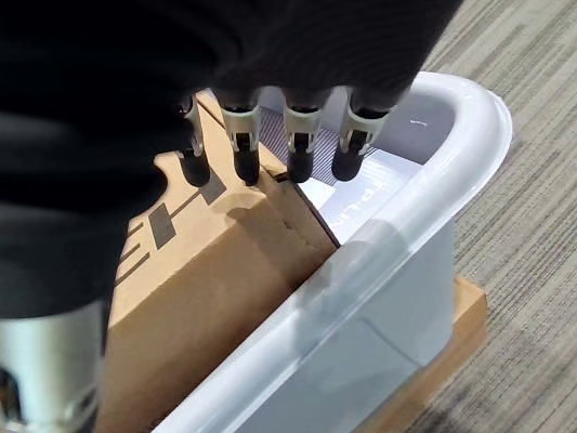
In this image, the depth of point (x=12, y=253) is roughly 51 mm.
By my estimate, point (x=89, y=408) is 66 mm from the camera.
Checking point (x=394, y=244) against point (x=573, y=409), the farther from the camera turns out to be point (x=573, y=409).
The range from the camera to point (x=451, y=162) is 176 mm.
Point (x=306, y=158) has a depth from the camera of 151 mm.
In this image, the depth of point (x=187, y=227) is roughly 167 mm.
